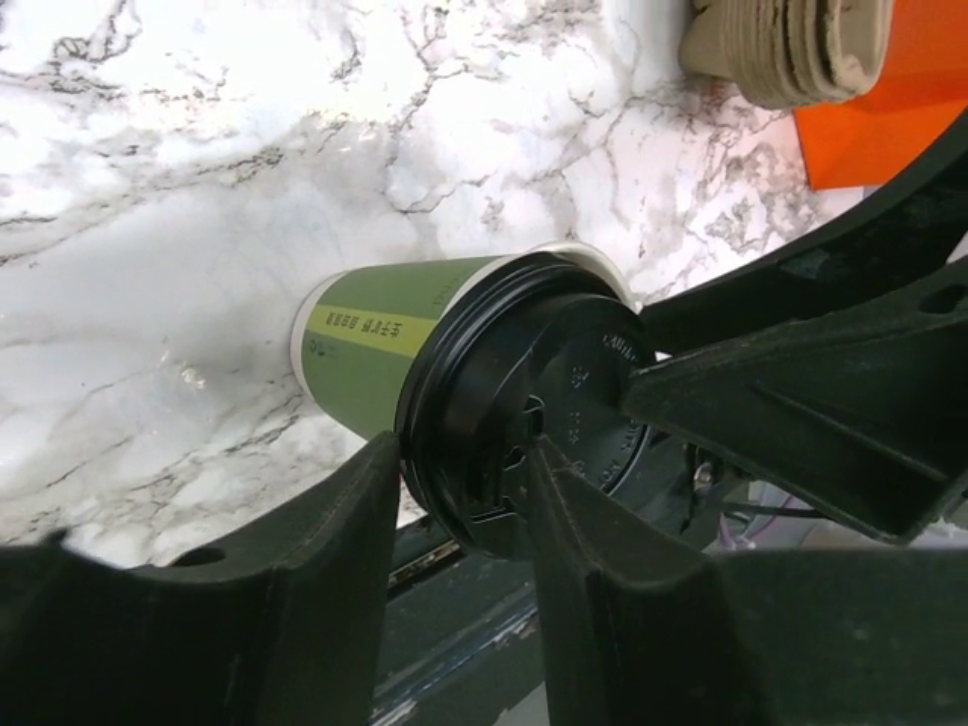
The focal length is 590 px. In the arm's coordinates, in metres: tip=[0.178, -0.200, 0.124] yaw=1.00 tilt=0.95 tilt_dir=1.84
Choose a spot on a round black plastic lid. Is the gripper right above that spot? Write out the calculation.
Round black plastic lid: at (567, 386)
Going straight down, the gripper lands at: (462, 444)
Error right in the image ~ 0.028 m
Error up in the image ~ 0.012 m
Image right, in the arm's axes = (cos(yaw), sin(yaw)) = (cos(1.00), sin(1.00)) = (0.540, 0.841)
Image up, in the arm's axes = (-sin(yaw), cos(yaw)) = (-0.841, 0.540)
Move = error right * image right + error up * image up = 0.028 * (0.540, 0.841) + 0.012 * (-0.841, 0.540) = (0.005, 0.030) m
Target = tip + move = (0.178, -0.200) + (0.005, 0.030) = (0.183, -0.170) m
Length of the move = sqrt(0.005**2 + 0.030**2) = 0.030 m
Lined up (within 0.02 m)? 0.030 >= 0.02, so no
